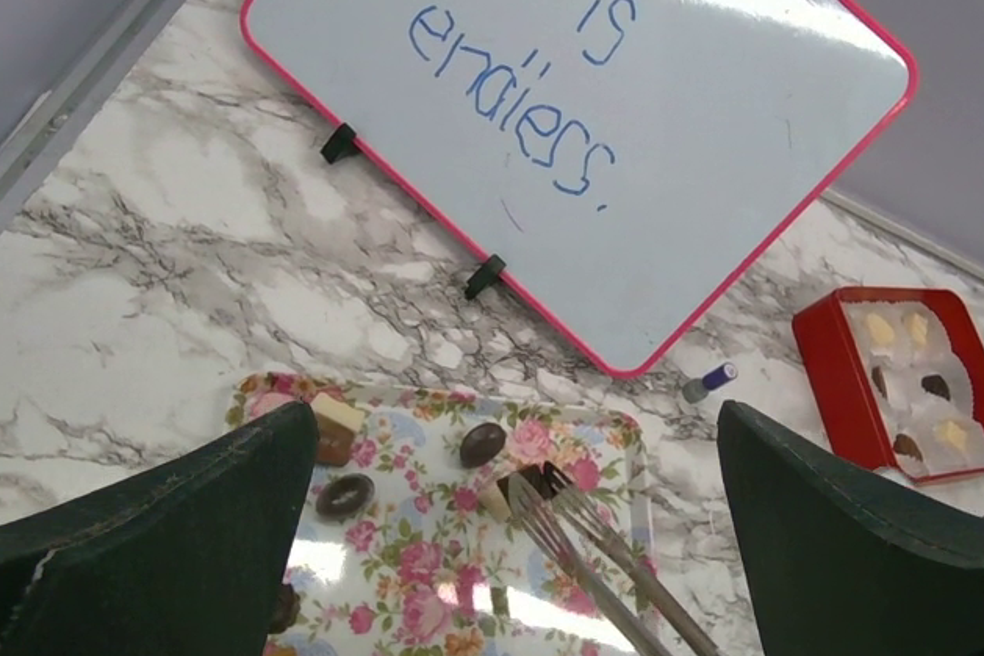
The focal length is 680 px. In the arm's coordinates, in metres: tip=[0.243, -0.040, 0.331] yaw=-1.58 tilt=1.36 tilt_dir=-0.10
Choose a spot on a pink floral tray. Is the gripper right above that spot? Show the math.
Pink floral tray: at (446, 616)
Going straight down, the gripper lands at: (333, 585)
Error right in the image ≈ 0.071 m
Error up in the image ≈ -0.016 m
Image right, in the arm's axes = (cos(yaw), sin(yaw)) = (cos(-1.58), sin(-1.58)) = (-0.009, -1.000)
Image up, in the arm's axes = (-sin(yaw), cos(yaw)) = (1.000, -0.009)
Move = error right × image right + error up × image up = 0.071 × (-0.009, -1.000) + (-0.016) × (1.000, -0.009) = (-0.017, -0.071) m
Goal = tip + move = (0.243, -0.040) + (-0.017, -0.071) = (0.226, -0.111) m
Length of the move = √((-0.017)² + (-0.071)²) = 0.073 m
Lined up (within 0.02 m)? 0.073 ≥ 0.02, so no
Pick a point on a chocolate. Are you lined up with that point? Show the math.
Chocolate: at (484, 440)
Going straight down, the gripper lands at: (333, 585)
Error right in the image ≈ 0.085 m
Error up in the image ≈ 0.095 m
Image right, in the arm's axes = (cos(yaw), sin(yaw)) = (cos(-1.58), sin(-1.58)) = (-0.009, -1.000)
Image up, in the arm's axes = (-sin(yaw), cos(yaw)) = (1.000, -0.009)
Move = error right × image right + error up × image up = 0.085 × (-0.009, -1.000) + 0.095 × (1.000, -0.009) = (0.094, -0.086) m
Goal = tip + move = (0.243, -0.040) + (0.094, -0.086) = (0.337, -0.126) m
Length of the move = √(0.094² + (-0.086)²) = 0.127 m
Lined up (within 0.02 m)? 0.127 ≥ 0.02, so no
